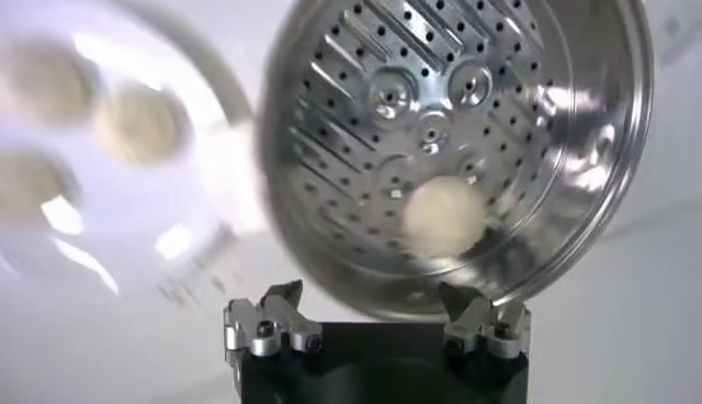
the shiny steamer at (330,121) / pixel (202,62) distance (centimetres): 19.7
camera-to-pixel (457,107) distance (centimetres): 32.4
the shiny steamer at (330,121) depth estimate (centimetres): 30.8
